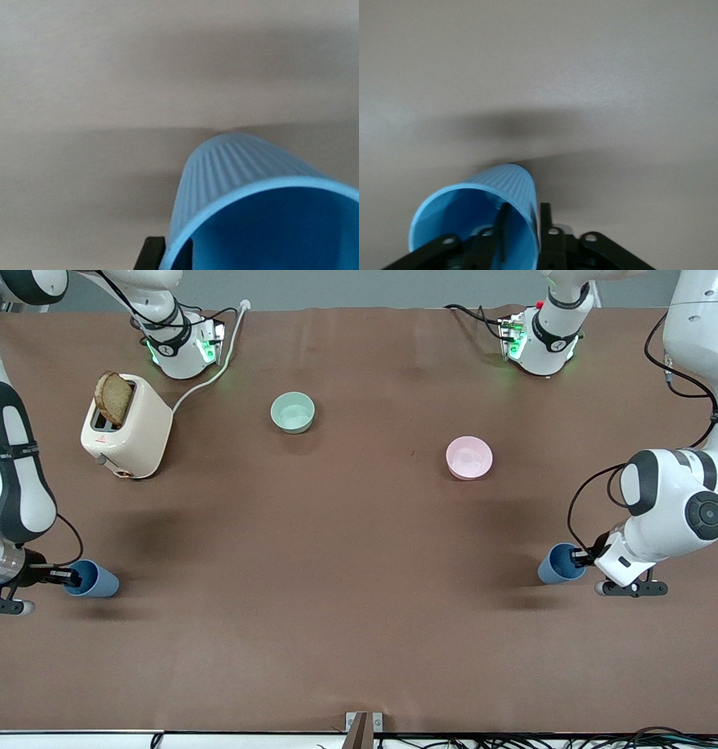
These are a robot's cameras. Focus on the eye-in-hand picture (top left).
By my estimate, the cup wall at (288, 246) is 21 centimetres from the camera.
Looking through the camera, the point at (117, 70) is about 24 centimetres away.
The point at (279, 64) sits 24 centimetres from the camera.
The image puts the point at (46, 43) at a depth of 23 centimetres.
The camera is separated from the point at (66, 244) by 26 centimetres.
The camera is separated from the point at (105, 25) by 23 centimetres.
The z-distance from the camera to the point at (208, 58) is 24 centimetres.
